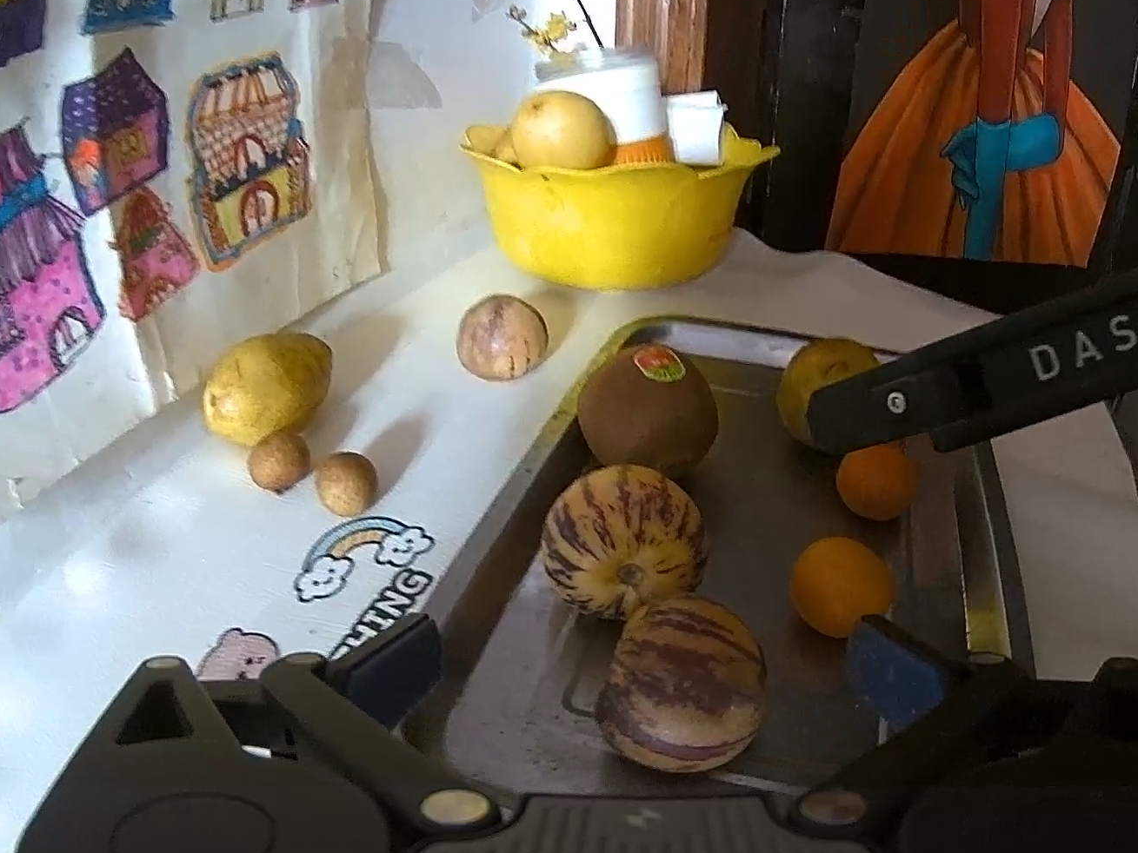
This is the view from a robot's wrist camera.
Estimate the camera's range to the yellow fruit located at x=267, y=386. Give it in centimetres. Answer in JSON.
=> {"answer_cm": 25.6}
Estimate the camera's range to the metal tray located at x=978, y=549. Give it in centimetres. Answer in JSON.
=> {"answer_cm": 23.9}
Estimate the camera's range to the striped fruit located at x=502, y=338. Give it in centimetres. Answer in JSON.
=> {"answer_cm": 31.8}
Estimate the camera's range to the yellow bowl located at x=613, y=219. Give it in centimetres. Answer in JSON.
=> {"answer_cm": 35.9}
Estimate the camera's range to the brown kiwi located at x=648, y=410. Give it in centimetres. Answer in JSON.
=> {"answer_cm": 25.1}
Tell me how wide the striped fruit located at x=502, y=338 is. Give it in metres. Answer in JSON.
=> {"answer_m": 0.049}
